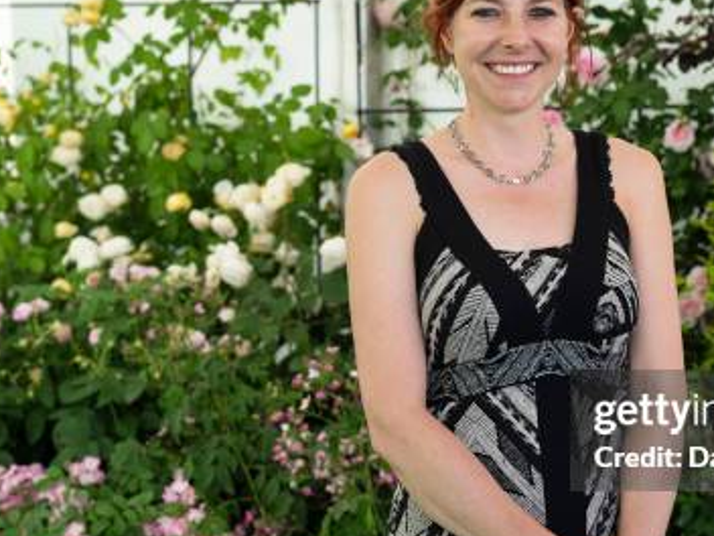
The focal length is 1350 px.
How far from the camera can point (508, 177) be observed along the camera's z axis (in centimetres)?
173

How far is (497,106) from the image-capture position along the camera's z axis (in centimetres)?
168

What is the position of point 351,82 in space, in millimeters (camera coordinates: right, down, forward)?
(-15, -593, 4353)

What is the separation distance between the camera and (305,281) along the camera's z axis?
3.48 m

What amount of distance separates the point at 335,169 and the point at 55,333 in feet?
3.12

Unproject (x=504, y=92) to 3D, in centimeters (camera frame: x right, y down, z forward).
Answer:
(18, -22, 167)

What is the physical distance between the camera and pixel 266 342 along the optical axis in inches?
129

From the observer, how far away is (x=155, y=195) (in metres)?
3.92

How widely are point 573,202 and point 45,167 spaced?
269 centimetres

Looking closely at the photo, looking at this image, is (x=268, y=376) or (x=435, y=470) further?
(x=268, y=376)

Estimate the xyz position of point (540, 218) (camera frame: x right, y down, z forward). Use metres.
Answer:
(0.23, -0.06, 1.71)

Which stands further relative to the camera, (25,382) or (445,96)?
(445,96)

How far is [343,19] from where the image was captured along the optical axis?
4331 mm

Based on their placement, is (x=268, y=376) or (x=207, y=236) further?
(x=207, y=236)

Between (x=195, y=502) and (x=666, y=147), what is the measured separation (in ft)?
4.91

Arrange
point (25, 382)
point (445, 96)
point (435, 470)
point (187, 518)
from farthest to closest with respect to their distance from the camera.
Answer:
point (445, 96)
point (25, 382)
point (187, 518)
point (435, 470)

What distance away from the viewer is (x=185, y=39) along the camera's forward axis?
4371 mm

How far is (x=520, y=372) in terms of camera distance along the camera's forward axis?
170 cm

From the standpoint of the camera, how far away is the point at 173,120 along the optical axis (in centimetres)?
417

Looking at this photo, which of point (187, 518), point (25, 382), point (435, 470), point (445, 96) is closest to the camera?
point (435, 470)

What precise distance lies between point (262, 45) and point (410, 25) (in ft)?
2.04

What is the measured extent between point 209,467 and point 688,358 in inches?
47.3

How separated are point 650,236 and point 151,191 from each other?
2.39m
